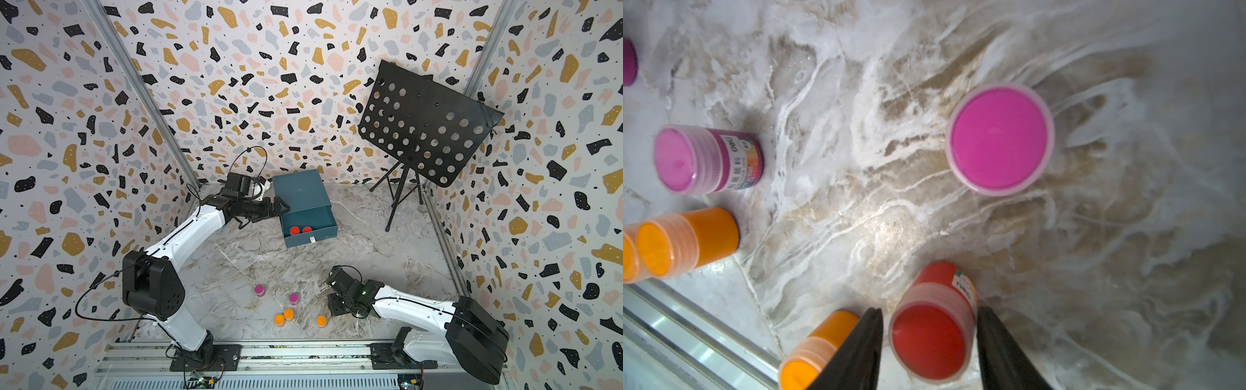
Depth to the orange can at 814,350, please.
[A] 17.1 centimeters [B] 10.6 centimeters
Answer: B
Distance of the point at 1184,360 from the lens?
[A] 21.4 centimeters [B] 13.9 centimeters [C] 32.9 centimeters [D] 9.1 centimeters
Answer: D
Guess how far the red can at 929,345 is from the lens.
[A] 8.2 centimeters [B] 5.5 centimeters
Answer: A
